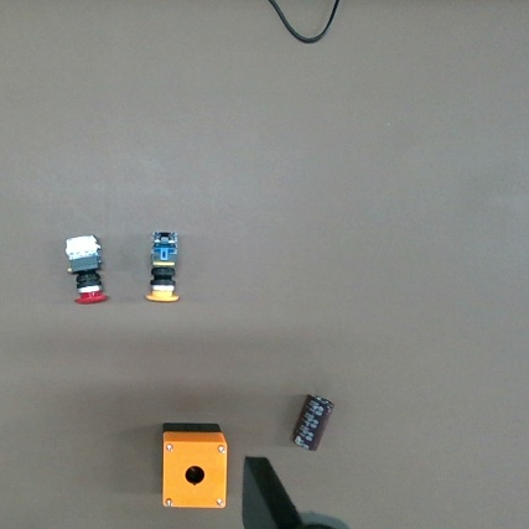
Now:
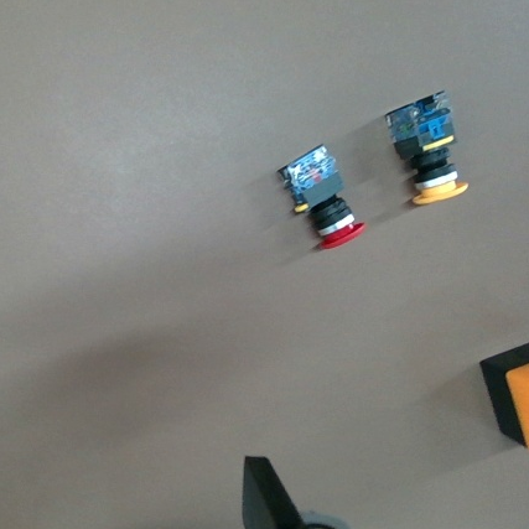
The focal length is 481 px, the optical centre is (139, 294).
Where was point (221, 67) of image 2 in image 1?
[57, 162]
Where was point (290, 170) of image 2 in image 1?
[67, 242]
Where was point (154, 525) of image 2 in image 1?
out of view
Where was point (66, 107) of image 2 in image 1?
out of view
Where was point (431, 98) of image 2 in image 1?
[168, 234]
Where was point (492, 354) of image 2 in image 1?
[174, 421]
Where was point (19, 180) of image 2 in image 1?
out of view
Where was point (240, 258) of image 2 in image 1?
[27, 287]
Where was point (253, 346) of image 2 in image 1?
[15, 349]
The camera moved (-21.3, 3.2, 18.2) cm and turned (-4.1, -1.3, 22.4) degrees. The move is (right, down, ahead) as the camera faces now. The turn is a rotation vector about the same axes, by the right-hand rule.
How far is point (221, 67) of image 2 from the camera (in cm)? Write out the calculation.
Match in image 1: (57, 162)
Lens distortion: small
Corrected for the turn = (57, 162) rotated by (4.1, 1.3, -22.4) degrees = (15, 166)
Shift in x = 15 − 221 = -206 px
Pixels from centre = 15 − 139 = -124 px
Depth = (focal length × move right − pixels from centre × move ahead) / shift = (481 × (-21.3) − (-124) × 18.2) / (-206) = (-10245.3 − (-2256.8)) / (-206) = -7988.5 / (-206) = 38.8 cm
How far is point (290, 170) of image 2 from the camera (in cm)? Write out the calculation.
Match in image 1: (67, 242)
Lens distortion: small
Corrected for the turn = (67, 242) rotated by (4.1, 1.3, -22.4) degrees = (56, 238)
Shift in x = 56 − 290 = -234 px
Pixels from centre = 56 − 139 = -83 px
Depth = (focal length × move right − pixels from centre × move ahead) / shift = (481 × (-21.3) − (-83) × 18.2) / (-234) = (-10245.3 − (-1510.6)) / (-234) = -8734.7 / (-234) = 37.3 cm
